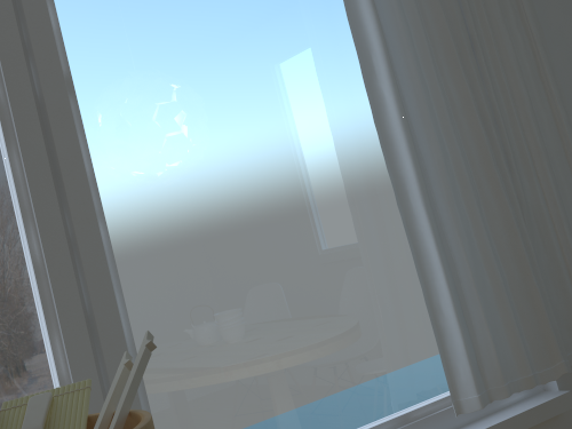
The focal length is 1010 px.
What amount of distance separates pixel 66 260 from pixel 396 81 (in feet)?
3.56

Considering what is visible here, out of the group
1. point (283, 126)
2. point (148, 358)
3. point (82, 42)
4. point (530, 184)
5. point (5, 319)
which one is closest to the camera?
point (148, 358)

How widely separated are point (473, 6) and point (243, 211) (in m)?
1.01

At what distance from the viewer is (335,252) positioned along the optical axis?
2977mm

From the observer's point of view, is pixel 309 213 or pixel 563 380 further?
pixel 563 380

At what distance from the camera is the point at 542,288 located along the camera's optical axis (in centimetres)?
305

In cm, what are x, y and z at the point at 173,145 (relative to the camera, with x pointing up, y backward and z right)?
(19, -277, -31)

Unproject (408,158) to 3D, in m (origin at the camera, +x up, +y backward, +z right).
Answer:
(0.16, -2.94, 0.36)

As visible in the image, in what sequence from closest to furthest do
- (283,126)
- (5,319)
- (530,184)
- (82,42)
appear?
1. (5,319)
2. (82,42)
3. (283,126)
4. (530,184)

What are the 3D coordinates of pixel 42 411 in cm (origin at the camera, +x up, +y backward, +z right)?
(-24, -127, -30)

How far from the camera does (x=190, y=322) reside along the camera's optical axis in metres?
2.73

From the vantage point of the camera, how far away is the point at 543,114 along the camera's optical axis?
3241 millimetres

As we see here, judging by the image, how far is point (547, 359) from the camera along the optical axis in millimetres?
3009

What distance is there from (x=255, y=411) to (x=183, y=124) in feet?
2.61

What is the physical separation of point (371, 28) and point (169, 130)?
685 mm

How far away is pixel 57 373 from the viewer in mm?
2527

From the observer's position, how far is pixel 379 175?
10.1 ft

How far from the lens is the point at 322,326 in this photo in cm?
292

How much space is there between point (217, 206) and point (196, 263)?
170 millimetres

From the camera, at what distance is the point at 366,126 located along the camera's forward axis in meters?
3.09

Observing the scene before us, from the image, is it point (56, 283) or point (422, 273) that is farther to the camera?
point (422, 273)

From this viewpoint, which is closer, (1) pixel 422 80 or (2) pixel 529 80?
(1) pixel 422 80

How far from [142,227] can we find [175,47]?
52 centimetres
